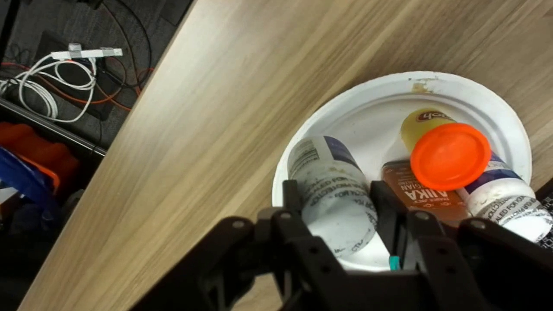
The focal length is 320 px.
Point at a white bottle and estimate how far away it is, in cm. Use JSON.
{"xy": [338, 212], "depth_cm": 15.8}
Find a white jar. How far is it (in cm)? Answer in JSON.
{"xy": [498, 185], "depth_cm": 20.8}
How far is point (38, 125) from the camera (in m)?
1.352
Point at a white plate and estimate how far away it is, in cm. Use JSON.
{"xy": [360, 118], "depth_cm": 25.9}
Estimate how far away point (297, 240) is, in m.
0.102
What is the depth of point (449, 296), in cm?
7.6
